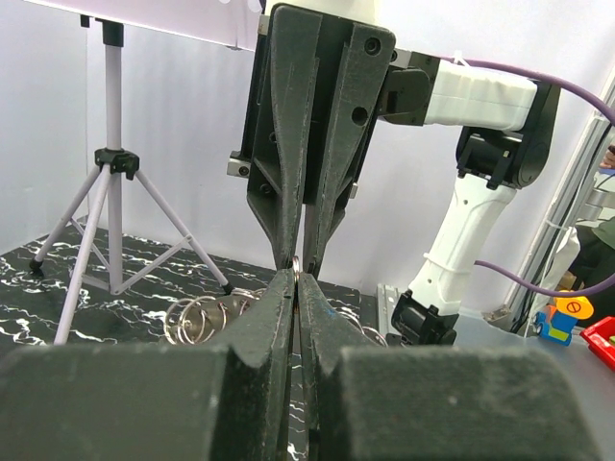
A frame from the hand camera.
The nearer to the camera, of the spot at (279, 276) and the spot at (575, 167), is the spot at (279, 276).
The spot at (560, 157) is more remote from the camera than the tripod at pixel (116, 161) by 209 millimetres.
The spot at (495, 296) and the tripod at pixel (116, 161) sit about 810 millimetres from each other.
The range from the camera to the spot at (169, 133) is 818 millimetres.
The range from the camera to the spot at (123, 293) is 680 millimetres.
